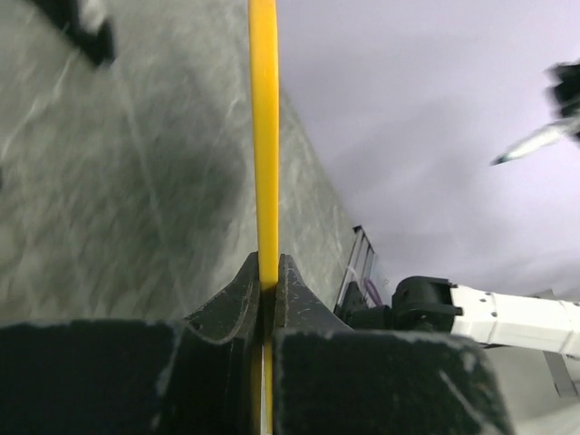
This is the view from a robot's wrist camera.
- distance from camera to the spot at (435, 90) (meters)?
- About 0.622 m.
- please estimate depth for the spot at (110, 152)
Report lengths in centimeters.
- 26.8 cm, roughly.
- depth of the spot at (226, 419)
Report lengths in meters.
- It's about 0.061 m away.
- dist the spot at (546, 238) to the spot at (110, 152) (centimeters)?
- Roughly 76.0 cm.
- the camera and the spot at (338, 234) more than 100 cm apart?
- No.
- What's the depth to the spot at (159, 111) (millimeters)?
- It's 333 mm away.
